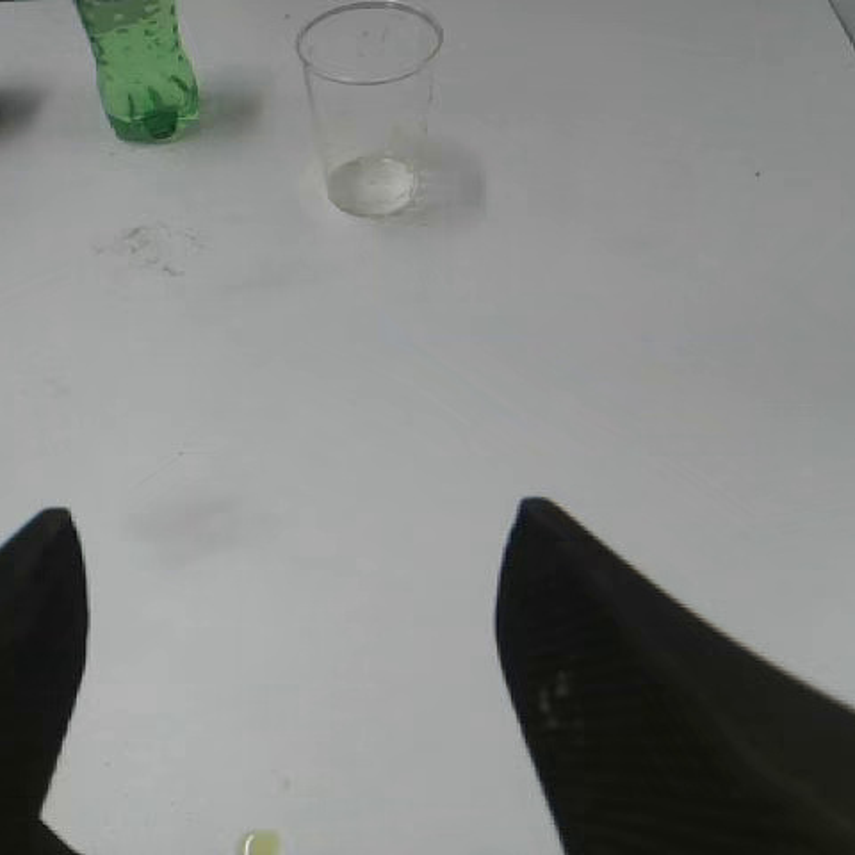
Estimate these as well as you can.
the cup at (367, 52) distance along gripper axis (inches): 15.9
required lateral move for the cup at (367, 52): right
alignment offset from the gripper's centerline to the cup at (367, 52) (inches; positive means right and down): 1.9, -1.8
